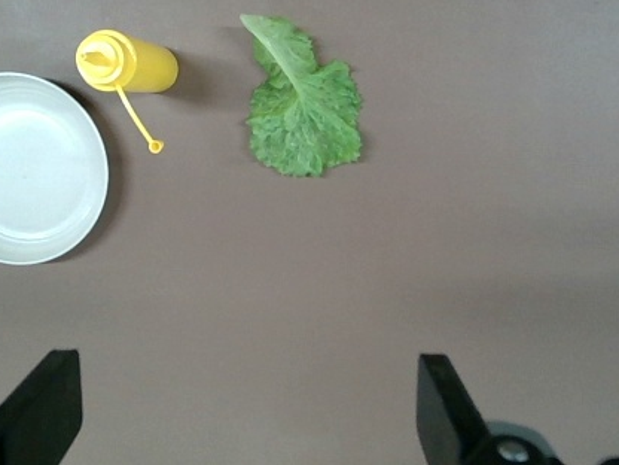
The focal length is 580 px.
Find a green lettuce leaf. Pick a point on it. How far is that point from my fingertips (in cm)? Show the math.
Where the fingertips would meet: pixel (254, 367), depth ≈ 16.4 cm
Green lettuce leaf: pixel (304, 111), depth ≈ 55.9 cm
Ahead = object depth - fingertip depth = 55.9 - 16.4 = 39.5 cm
Right of the fingertips ≈ 2.2 cm
Down from the fingertips ≈ -10.5 cm
Total distance = sqrt(ahead^2 + right^2 + down^2) = sqrt(39.5^2 + 2.2^2 + (-10.5)^2) = 40.9 cm
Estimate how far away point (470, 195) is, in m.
0.58
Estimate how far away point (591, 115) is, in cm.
56.0
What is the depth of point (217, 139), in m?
0.59
